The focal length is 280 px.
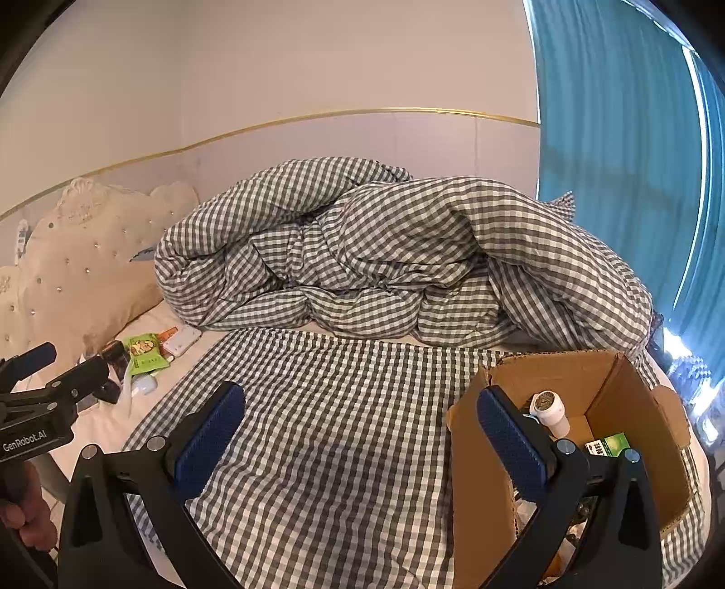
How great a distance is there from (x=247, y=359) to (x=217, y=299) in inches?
6.98

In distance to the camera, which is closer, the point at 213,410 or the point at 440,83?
the point at 213,410

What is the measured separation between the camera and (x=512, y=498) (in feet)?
0.559

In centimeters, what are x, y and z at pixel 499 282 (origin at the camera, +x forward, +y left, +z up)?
(48.9, -26.0, 4.0)

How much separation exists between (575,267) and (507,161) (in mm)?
1052

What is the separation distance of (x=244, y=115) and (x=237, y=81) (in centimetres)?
23.9

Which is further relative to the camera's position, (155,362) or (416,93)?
(416,93)

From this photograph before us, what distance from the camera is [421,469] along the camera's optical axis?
0.345 meters

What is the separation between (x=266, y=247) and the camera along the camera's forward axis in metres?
0.613

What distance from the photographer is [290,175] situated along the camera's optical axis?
0.559 m

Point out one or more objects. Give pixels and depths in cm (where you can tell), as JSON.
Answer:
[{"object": "green carton", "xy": [609, 445]}, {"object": "white cylindrical bottle", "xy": [550, 408], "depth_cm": 30.0}]

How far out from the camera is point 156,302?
807 mm

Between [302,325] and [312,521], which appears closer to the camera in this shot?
[312,521]

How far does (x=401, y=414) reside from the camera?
17.32 inches

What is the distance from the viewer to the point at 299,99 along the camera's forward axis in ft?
3.700

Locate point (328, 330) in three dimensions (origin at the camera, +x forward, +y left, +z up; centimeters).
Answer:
(66.1, 8.0, -6.1)

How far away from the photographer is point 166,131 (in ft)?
3.886

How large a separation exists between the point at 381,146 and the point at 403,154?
0.110m
